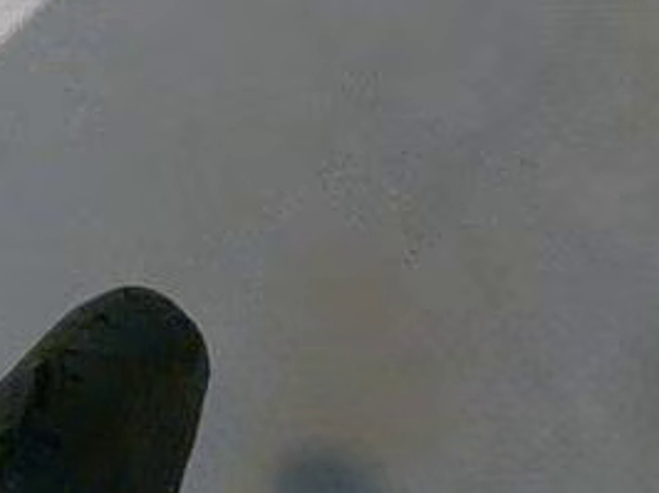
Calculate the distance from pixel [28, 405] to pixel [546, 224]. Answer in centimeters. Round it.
9

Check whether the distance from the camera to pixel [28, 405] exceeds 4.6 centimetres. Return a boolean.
True

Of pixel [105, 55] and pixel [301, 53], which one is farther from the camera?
pixel [105, 55]

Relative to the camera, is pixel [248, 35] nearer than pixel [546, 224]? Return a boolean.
False

